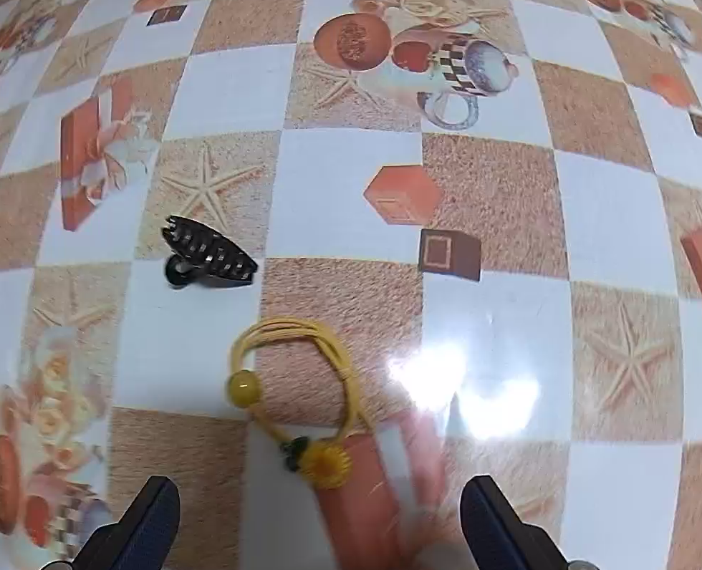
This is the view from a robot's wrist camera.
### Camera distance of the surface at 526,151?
19.3 cm.

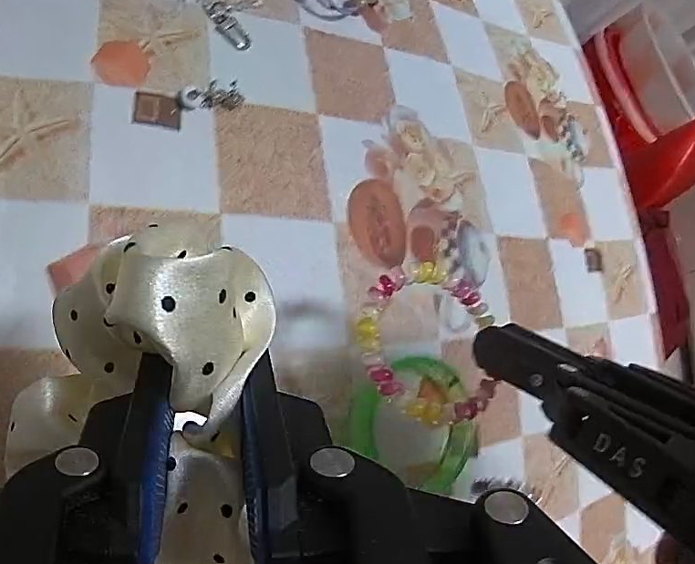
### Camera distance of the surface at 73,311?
11.2 cm.

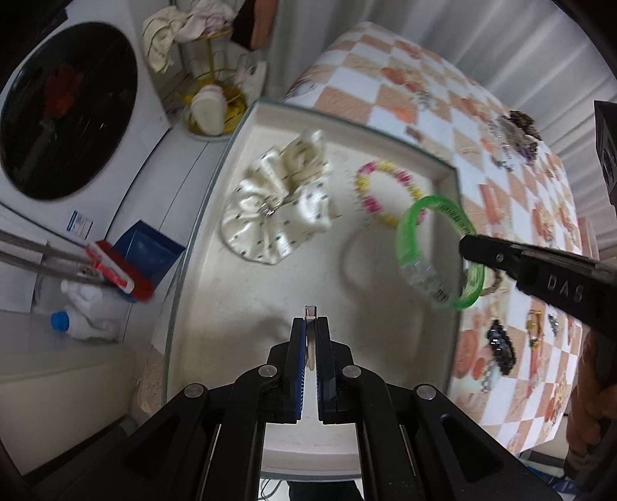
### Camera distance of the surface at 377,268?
19.2 cm.

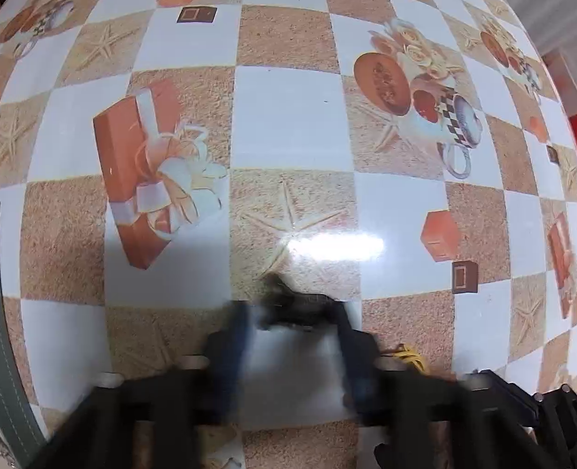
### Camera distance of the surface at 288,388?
12.6 cm.

